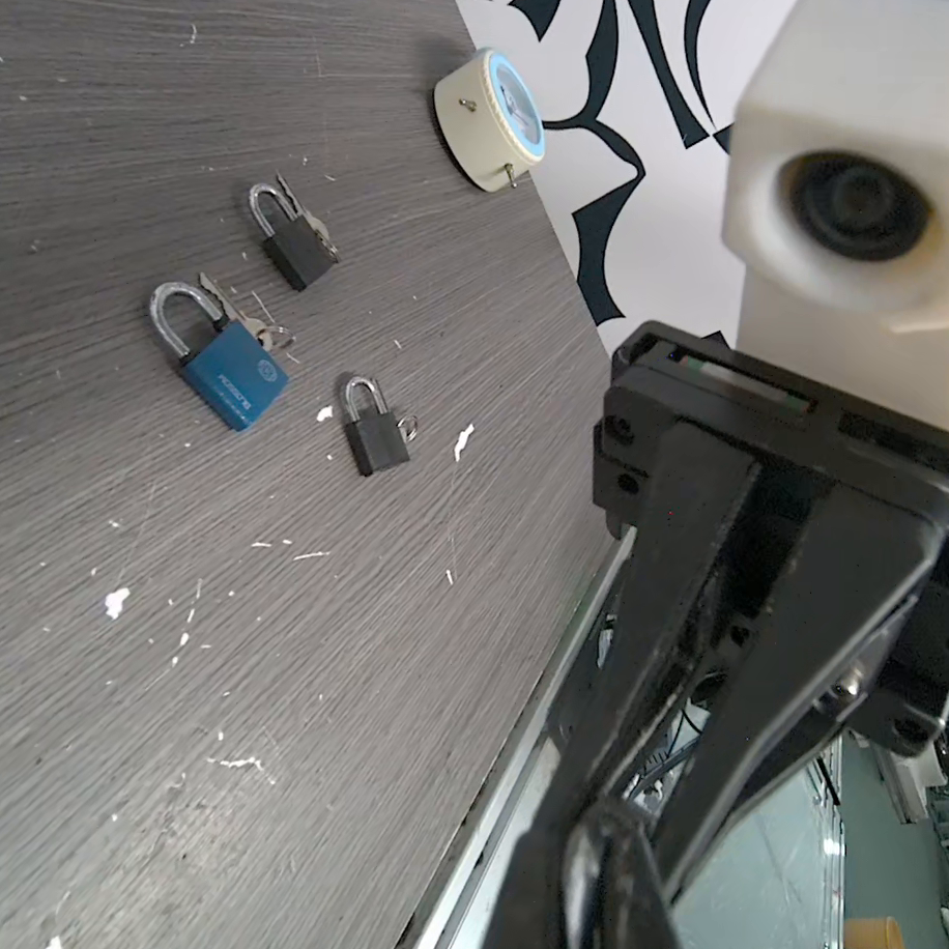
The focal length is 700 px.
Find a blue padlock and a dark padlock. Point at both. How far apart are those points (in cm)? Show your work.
Blue padlock: pixel (232, 370), depth ≈ 30.7 cm
Dark padlock: pixel (377, 435), depth ≈ 38.1 cm
Difference in the image plane ≈ 4.9 cm
Depth difference = 38.1 - 30.7 = 7.4 cm
Distance = sqrt(difference in the image plane^2 + depth difference^2) = sqrt(4.9^2 + 7.4^2) = 8.9 cm
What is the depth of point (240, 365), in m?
0.312
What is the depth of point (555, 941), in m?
0.072
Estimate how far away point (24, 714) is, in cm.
22.4
